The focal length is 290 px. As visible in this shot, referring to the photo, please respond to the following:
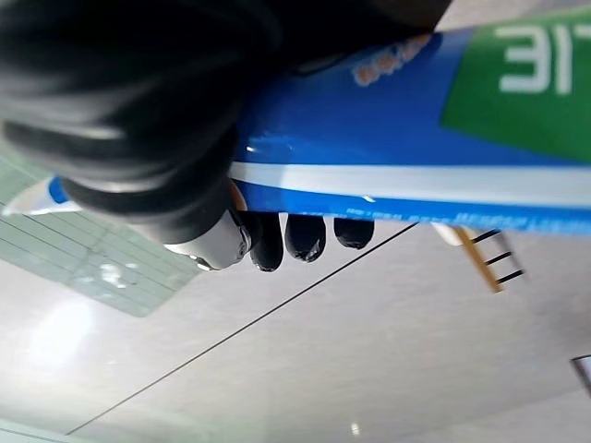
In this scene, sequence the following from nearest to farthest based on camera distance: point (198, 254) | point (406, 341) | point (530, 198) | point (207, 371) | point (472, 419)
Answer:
point (530, 198) → point (198, 254) → point (406, 341) → point (207, 371) → point (472, 419)

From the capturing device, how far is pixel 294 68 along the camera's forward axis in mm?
82

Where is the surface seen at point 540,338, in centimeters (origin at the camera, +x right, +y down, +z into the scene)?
(70.1, 27.9, 79.4)

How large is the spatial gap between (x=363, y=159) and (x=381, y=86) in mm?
17

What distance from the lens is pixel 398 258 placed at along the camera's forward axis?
2.093 ft

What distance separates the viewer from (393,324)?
30.87 inches

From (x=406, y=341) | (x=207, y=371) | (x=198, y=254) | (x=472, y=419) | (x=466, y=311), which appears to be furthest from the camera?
(x=472, y=419)

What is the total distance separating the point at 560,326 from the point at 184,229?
3.378ft

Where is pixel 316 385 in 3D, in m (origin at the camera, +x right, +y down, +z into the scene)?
(0.116, 0.513, 1.004)

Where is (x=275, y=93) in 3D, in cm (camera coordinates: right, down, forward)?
(-0.2, -4.0, 8.2)

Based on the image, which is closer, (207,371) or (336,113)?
(336,113)

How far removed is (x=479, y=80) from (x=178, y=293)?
0.722 m

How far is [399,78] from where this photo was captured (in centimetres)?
6.8

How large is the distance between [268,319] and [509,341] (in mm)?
669

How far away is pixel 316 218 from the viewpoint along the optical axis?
139mm

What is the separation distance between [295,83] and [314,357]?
918 mm

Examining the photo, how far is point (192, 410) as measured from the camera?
115.4 centimetres

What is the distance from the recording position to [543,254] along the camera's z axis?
592 millimetres

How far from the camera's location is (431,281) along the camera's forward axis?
67.7 cm

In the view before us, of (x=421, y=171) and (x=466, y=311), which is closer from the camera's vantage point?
(x=421, y=171)

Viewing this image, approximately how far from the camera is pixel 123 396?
1.036m

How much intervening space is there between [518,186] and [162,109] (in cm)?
7.4

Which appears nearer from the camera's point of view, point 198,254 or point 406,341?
point 198,254
